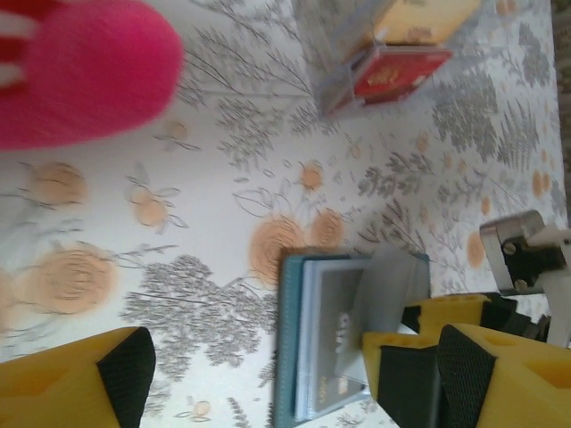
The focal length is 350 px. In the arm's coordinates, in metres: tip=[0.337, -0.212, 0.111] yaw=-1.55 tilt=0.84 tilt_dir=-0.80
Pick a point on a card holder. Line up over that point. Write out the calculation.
Card holder: at (308, 339)
Where the gripper would land: (170, 299)
Offset right in the image ≈ 0.079 m
Offset up in the image ≈ -0.032 m
Image right, in the arm's axes = (cos(yaw), sin(yaw)) = (cos(-1.55), sin(-1.55)) = (0.021, -1.000)
Image up, in the arm's axes = (-sin(yaw), cos(yaw)) = (1.000, 0.021)
Move = offset right × image right + offset up × image up = 0.079 × (0.021, -1.000) + (-0.032) × (1.000, 0.021) = (-0.030, -0.080) m
New position = tip + move = (0.337, -0.212) + (-0.030, -0.080) = (0.307, -0.292) m
Distance to move = √((-0.030)² + (-0.080)²) = 0.085 m
Already lined up (within 0.02 m)? 0.085 ≥ 0.02, so no
